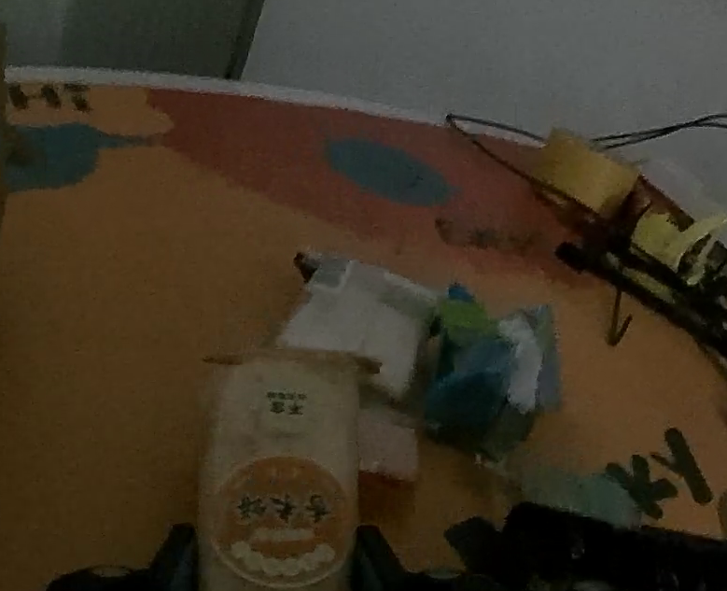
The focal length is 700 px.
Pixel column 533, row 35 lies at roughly 1094 mm from the camera.
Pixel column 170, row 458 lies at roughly 198 mm from the camera.
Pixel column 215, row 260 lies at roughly 293 mm from the camera.
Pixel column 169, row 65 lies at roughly 1899 mm from the camera.
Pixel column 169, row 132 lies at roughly 389 mm from the camera.
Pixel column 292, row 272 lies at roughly 307 mm from the camera.
